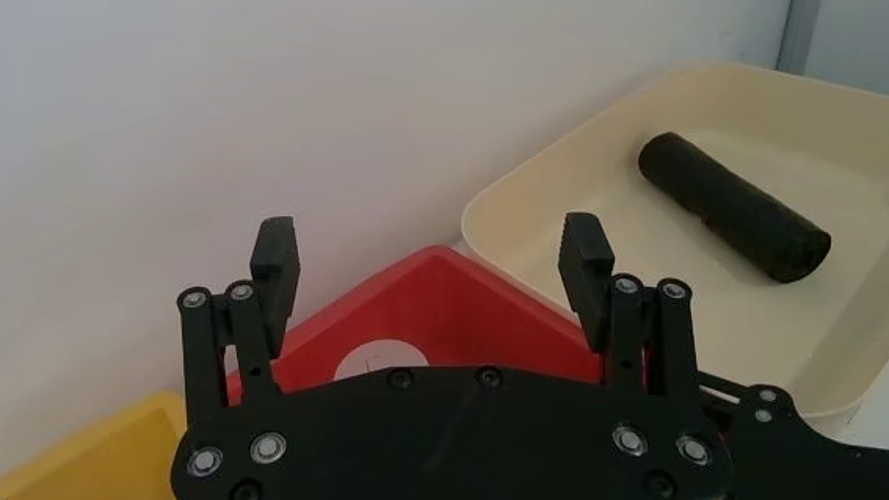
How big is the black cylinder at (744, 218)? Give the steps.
True span ~ 17.5 cm
Endpoints: (641, 150), (816, 266)
Span in pixels = sqrt((816 - 641)**2 + (266 - 150)**2) = 210 px
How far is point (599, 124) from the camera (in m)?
0.531
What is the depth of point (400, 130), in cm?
44.5
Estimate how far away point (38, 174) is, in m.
0.300
